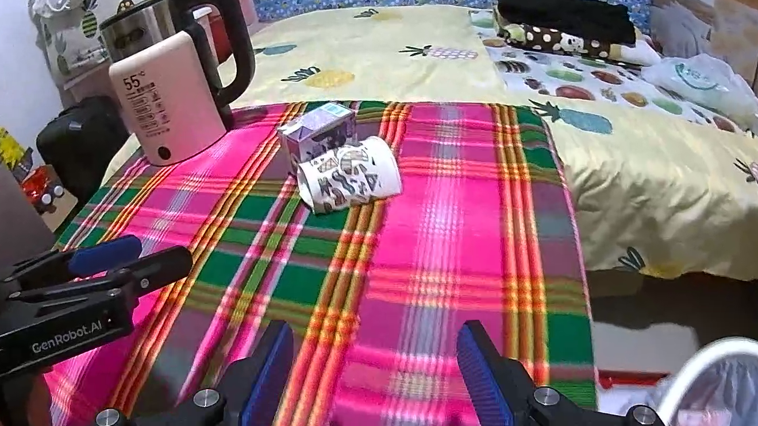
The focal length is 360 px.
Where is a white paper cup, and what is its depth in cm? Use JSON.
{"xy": [343, 177], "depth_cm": 29.6}
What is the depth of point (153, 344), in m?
0.23
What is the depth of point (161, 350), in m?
0.23
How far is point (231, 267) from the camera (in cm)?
27.7
